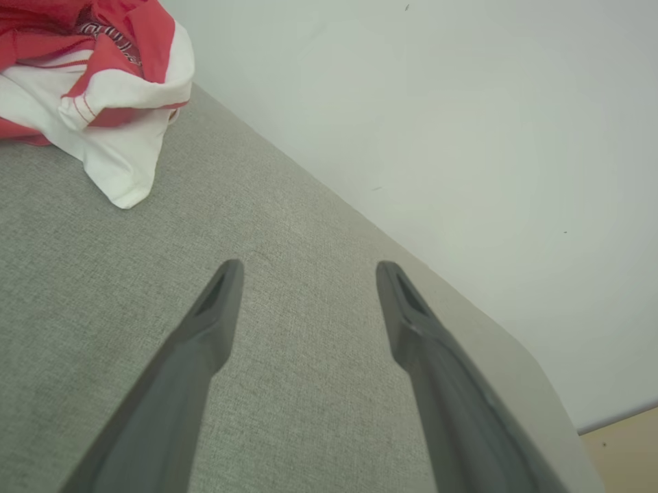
- farther item, the spot at pixel x=187, y=409 vs the garment @ x=30, y=76: The garment @ x=30, y=76.
- point-to-point distance the garment @ x=30, y=76–the spot at pixel x=133, y=460: 0.229 m.
- the spot at pixel x=133, y=460 camera distance: 0.050 m.
